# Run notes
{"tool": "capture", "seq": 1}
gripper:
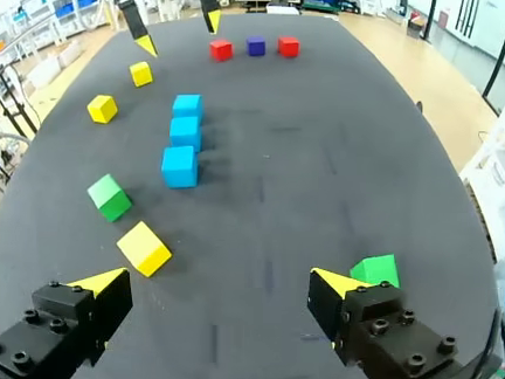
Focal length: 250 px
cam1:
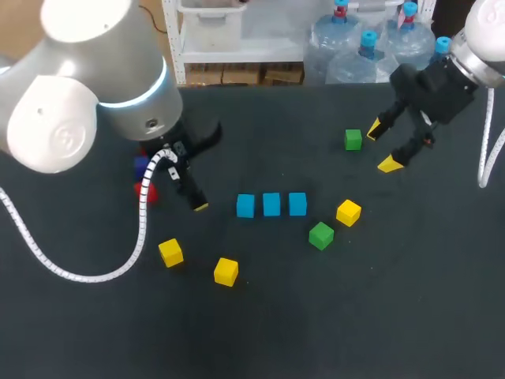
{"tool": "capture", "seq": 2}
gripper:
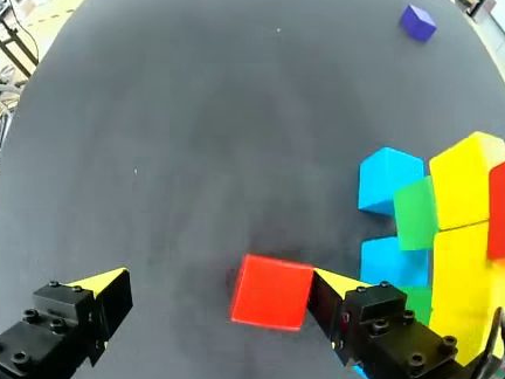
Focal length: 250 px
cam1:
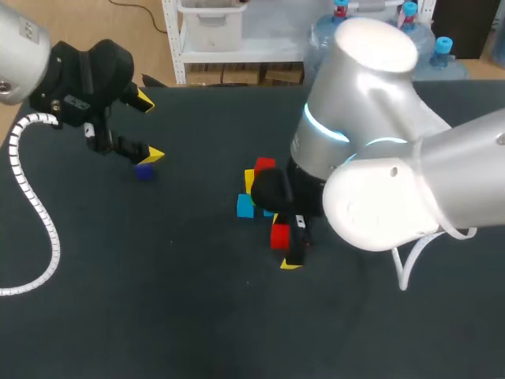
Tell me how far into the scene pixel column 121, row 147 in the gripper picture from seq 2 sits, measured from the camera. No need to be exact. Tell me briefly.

14cm from the camera.

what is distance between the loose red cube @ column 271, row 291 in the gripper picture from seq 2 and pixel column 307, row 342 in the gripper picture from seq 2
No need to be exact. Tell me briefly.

Close to 6cm.

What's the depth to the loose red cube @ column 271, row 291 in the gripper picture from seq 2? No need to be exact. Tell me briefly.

Roughly 10cm from the viewpoint.

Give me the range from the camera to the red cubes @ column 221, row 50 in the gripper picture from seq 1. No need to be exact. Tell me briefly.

That's 39cm.

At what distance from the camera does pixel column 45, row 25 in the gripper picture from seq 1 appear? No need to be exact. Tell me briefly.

Roughly 248cm.

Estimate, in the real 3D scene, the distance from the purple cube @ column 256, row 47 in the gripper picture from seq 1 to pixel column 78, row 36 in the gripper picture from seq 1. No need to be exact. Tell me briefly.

That's roughly 451cm.

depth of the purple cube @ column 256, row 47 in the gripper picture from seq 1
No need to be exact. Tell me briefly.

It's 40cm away.

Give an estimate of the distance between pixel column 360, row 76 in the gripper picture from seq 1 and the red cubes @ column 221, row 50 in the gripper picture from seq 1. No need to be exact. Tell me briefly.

approx 26cm

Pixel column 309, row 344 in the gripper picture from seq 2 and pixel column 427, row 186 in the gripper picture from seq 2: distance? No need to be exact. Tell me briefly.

Somewhere around 10cm.

